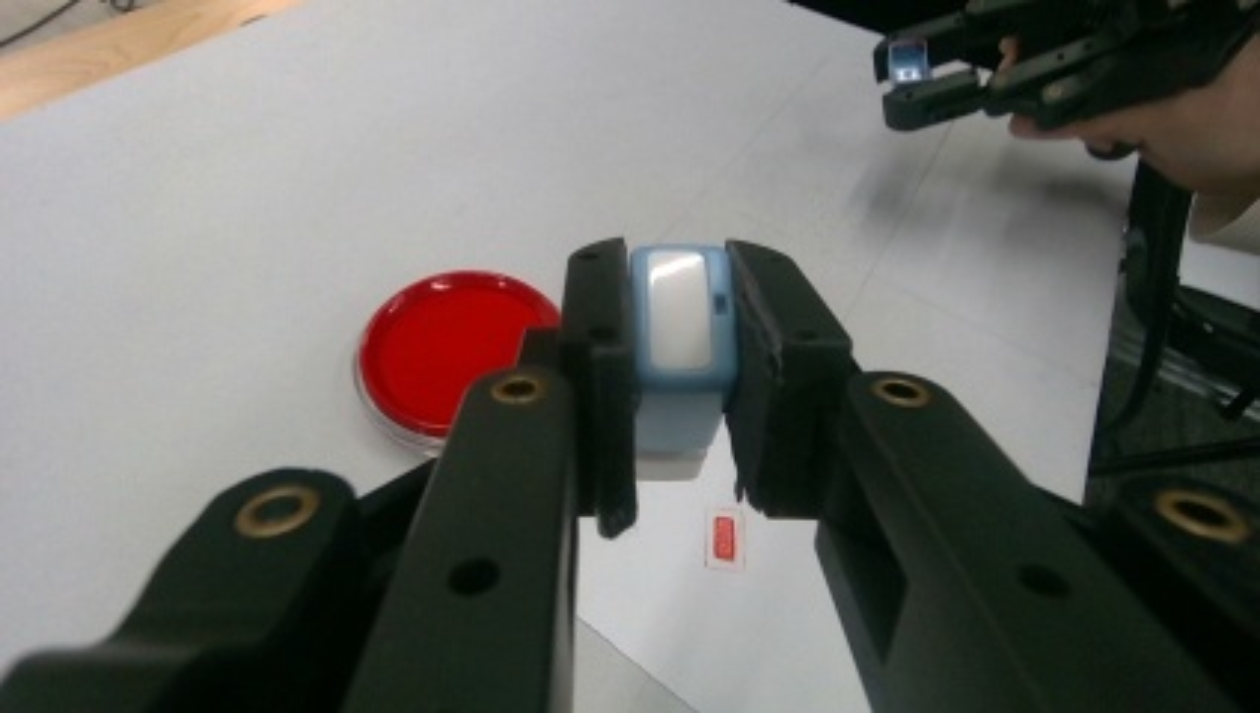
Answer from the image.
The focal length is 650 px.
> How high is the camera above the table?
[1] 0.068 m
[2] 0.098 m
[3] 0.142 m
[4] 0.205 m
[4]
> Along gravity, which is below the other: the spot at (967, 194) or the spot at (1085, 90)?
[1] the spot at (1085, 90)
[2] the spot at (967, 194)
[2]
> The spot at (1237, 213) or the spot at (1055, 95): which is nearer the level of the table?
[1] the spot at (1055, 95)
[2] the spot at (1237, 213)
[2]
